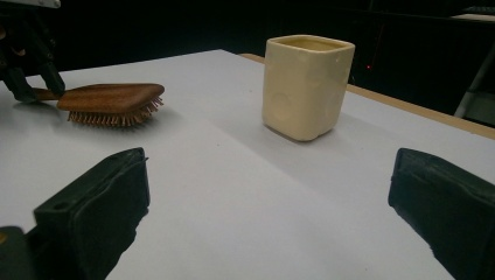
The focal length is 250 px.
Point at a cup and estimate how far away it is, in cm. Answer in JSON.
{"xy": [308, 60], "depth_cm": 25.3}
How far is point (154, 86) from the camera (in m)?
0.325
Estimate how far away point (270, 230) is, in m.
0.201
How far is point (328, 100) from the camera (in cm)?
28.8
